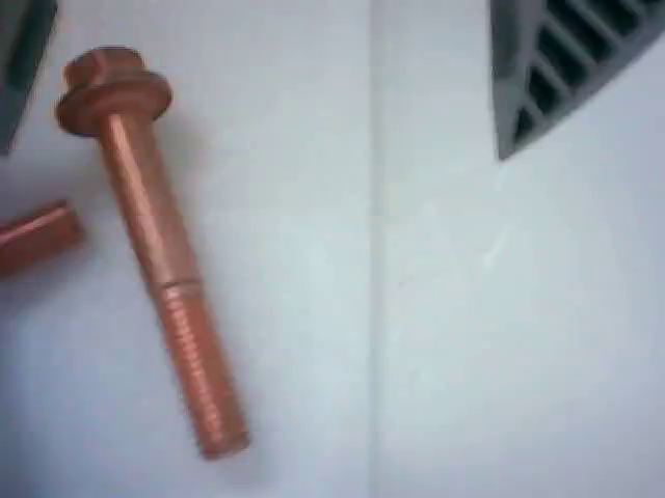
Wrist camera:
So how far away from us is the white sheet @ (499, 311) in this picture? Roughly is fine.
195 mm.
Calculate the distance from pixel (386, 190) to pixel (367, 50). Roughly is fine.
51 mm.
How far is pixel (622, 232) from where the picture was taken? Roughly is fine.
186 mm.
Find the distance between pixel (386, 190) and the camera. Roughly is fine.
182 mm.
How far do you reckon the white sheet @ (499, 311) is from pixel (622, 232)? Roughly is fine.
57 mm.
